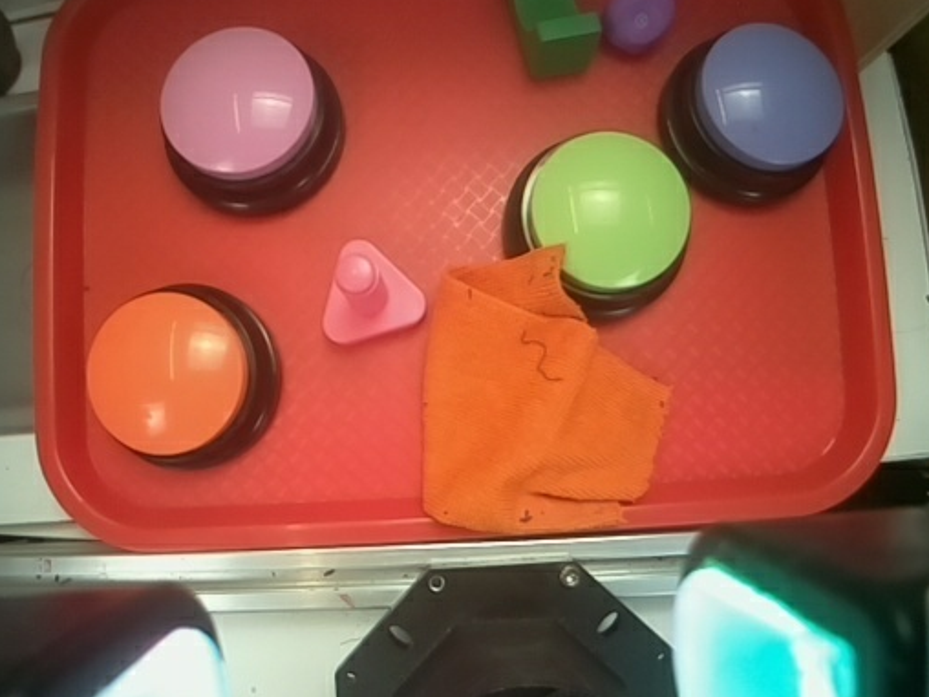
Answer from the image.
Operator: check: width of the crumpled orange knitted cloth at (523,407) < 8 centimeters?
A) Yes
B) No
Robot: B) No
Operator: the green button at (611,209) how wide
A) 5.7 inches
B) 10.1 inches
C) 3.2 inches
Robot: C) 3.2 inches
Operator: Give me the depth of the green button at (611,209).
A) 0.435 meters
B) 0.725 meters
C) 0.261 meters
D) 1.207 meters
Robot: C) 0.261 meters
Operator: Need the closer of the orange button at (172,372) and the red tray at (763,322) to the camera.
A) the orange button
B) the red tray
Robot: A) the orange button
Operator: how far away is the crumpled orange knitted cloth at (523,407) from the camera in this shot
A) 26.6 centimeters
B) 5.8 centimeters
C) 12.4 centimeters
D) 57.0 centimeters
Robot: A) 26.6 centimeters
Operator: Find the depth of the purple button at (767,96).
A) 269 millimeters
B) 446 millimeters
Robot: A) 269 millimeters
